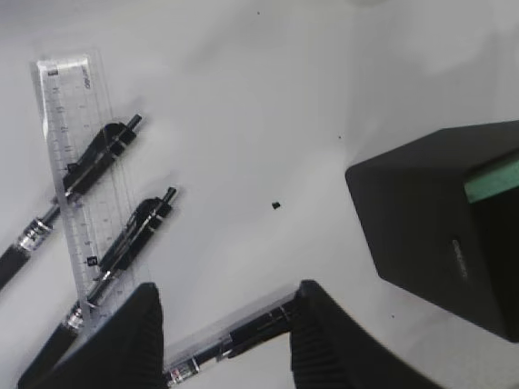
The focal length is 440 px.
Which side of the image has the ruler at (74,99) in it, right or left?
left
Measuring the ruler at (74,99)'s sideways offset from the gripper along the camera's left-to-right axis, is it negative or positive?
negative
